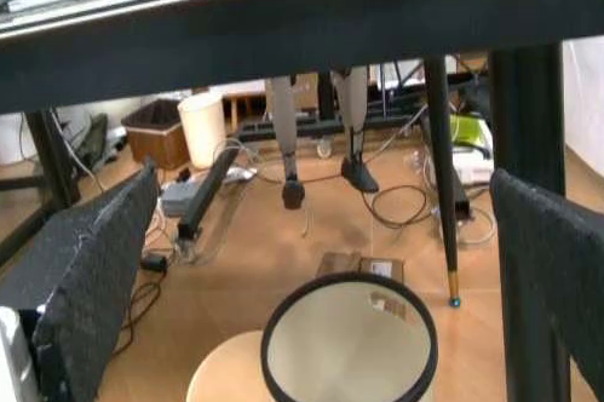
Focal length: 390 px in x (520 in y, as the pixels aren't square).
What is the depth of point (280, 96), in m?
1.21
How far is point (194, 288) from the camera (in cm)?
137.4
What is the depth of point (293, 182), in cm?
130.0
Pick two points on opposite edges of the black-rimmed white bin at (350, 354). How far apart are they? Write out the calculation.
Physical size: about 21.3 cm
Edge pixels: (262, 354), (437, 354)
Size in the image = 437 - 262 = 175 px
